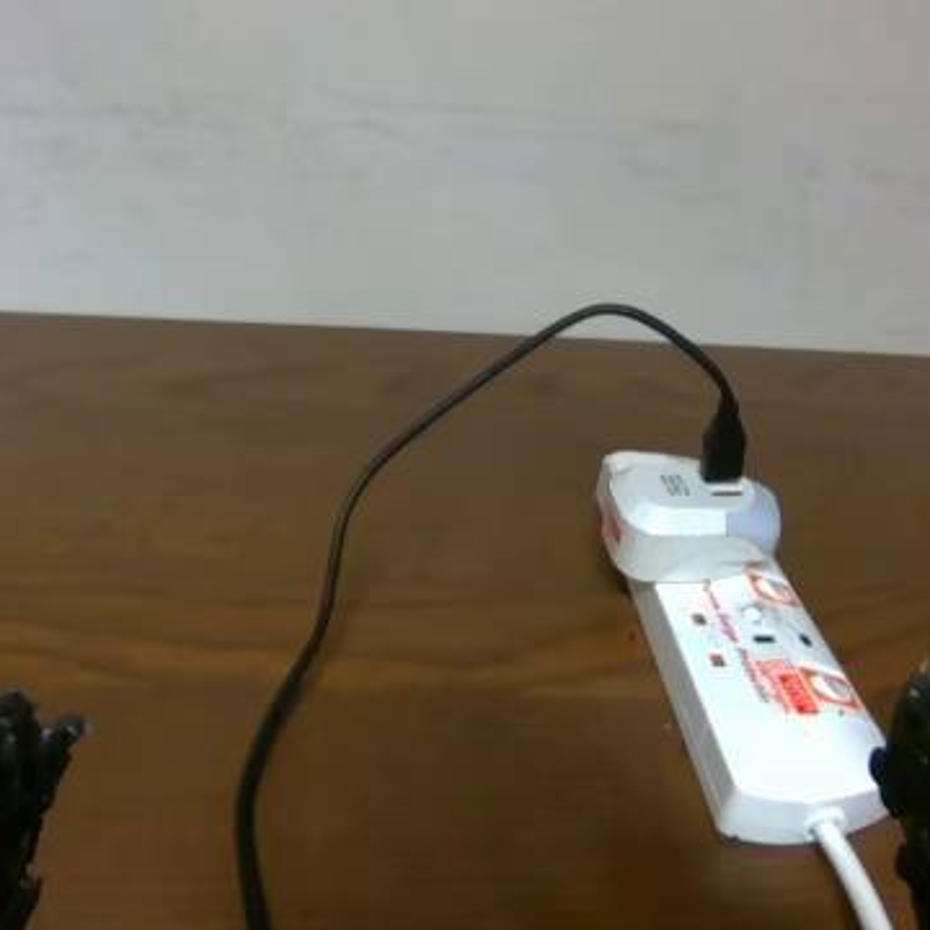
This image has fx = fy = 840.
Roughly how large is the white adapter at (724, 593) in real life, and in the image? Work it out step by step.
True span: about 15.7 cm
Opposite edges: (671, 459), (822, 838)
Span in the image = sqrt((822 - 671)^2 + (838 - 459)^2) = 408 px
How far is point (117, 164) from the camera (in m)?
0.556
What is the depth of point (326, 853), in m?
0.256
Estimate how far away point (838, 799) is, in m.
0.259
